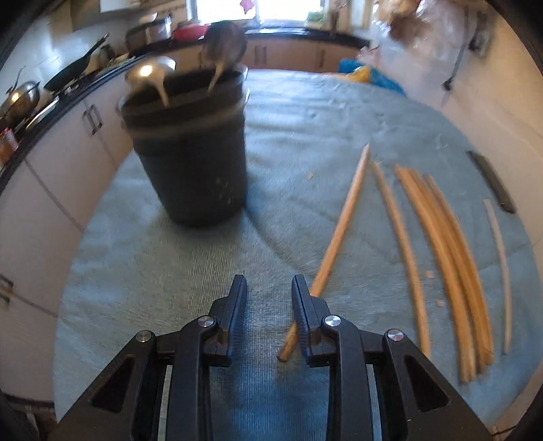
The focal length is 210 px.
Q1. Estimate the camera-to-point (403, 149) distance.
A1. About 9.5 in

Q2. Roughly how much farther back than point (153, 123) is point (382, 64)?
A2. About 28.0 in

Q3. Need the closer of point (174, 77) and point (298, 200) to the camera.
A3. Point (174, 77)

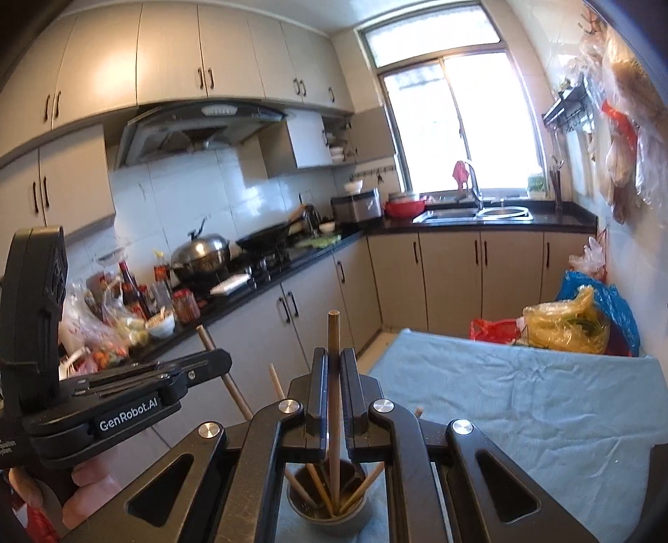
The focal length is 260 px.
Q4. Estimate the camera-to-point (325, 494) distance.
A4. About 8.4 in

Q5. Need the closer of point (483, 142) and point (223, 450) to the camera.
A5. Point (223, 450)

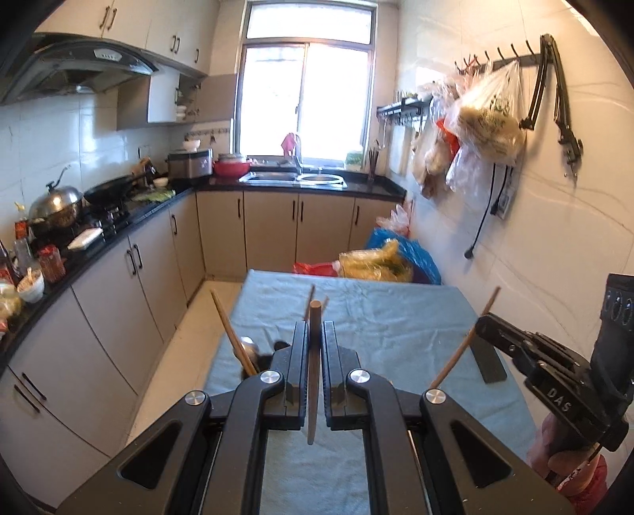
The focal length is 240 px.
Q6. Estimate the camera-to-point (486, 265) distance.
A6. About 28.2 in

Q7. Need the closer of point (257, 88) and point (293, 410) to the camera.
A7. Point (293, 410)

